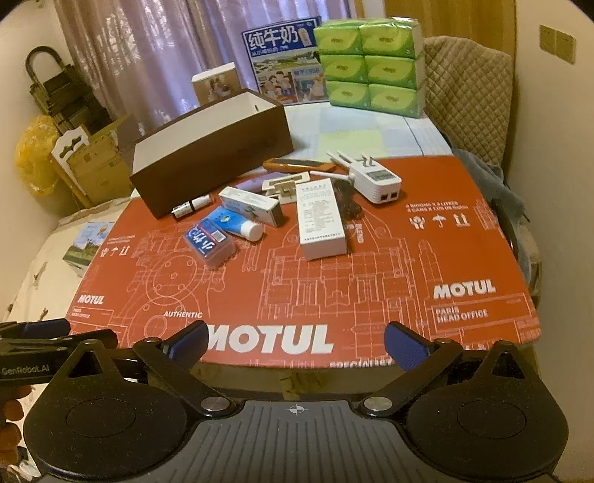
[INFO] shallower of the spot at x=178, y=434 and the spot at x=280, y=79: The spot at x=178, y=434.
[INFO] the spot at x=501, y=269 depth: 11.9 inches.
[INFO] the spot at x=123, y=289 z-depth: 16.8 inches.
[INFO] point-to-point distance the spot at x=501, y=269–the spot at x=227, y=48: 68.8 inches.
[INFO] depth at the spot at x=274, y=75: 27.8 inches.
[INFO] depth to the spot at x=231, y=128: 19.2 inches.
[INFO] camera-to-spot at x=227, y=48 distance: 50.6 inches.
